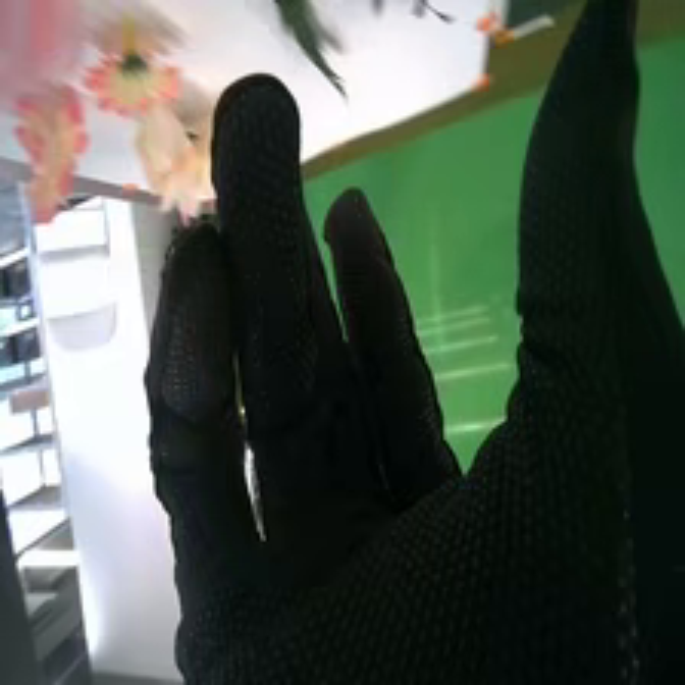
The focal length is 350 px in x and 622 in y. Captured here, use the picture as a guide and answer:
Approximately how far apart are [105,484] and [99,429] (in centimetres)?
25.9

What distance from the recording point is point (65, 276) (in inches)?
102.82

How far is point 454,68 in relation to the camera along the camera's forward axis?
275mm

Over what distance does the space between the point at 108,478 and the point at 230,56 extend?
3.271 m

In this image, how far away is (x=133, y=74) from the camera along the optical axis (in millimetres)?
160

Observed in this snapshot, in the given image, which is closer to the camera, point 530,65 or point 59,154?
point 59,154

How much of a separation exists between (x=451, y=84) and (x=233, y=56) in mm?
189

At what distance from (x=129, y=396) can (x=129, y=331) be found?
0.287 metres

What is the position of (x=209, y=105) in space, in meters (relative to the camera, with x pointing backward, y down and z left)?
(-0.225, -0.086, 0.089)

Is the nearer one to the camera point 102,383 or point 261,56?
point 261,56

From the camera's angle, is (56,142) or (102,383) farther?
(102,383)

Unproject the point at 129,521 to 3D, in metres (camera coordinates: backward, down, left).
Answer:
(-2.775, 0.826, 1.747)

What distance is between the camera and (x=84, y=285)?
102.31 inches

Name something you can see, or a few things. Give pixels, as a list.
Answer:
- dark green leafy stem (310,44)

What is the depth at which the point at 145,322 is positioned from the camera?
271.0 centimetres

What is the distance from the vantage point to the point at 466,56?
26.1cm

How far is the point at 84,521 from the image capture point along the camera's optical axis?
2.845m

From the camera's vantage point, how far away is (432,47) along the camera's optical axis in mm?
240
